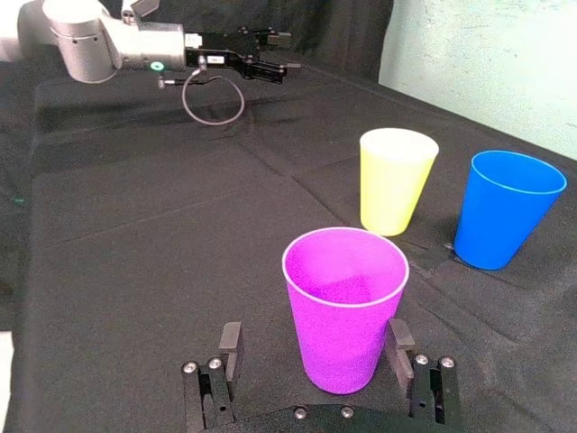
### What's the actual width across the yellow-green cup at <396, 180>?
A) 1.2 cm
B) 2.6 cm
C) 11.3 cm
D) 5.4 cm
D)

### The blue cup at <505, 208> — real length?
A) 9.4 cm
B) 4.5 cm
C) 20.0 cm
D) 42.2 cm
A)

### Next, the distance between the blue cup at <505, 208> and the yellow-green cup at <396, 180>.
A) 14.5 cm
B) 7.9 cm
B)

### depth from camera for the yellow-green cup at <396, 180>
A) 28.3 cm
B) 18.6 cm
A)

